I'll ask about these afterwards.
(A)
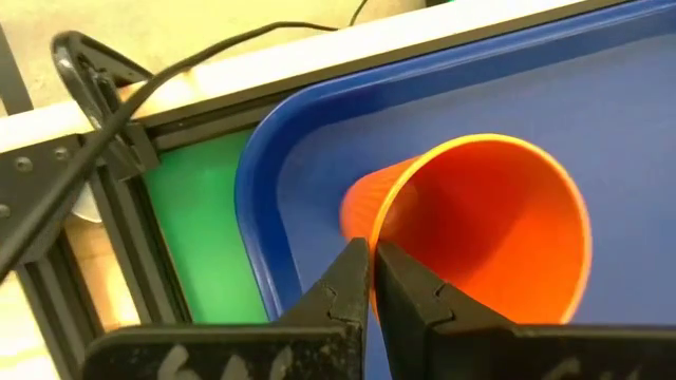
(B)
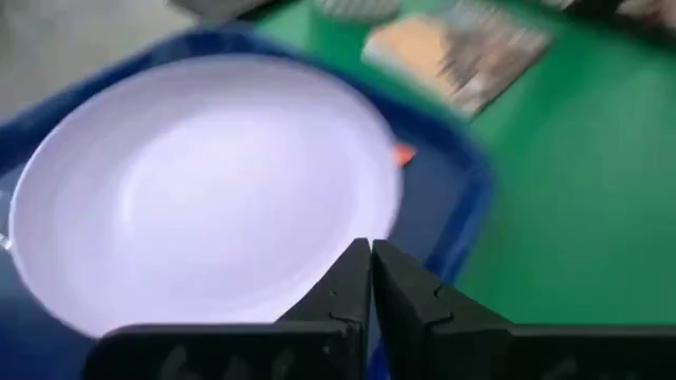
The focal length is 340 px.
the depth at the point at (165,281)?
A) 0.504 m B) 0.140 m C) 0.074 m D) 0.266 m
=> D
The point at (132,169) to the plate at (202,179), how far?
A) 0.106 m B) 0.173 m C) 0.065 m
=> C
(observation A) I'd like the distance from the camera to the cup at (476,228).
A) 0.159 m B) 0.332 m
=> A
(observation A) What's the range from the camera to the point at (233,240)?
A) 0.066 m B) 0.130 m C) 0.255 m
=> C
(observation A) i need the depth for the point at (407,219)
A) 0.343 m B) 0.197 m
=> B
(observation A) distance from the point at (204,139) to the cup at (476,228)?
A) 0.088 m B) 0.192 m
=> B
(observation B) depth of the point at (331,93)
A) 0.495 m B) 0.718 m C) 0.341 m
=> C
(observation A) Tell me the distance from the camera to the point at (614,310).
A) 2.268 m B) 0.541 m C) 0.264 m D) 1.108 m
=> C
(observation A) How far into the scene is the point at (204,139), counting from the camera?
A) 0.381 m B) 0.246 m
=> B
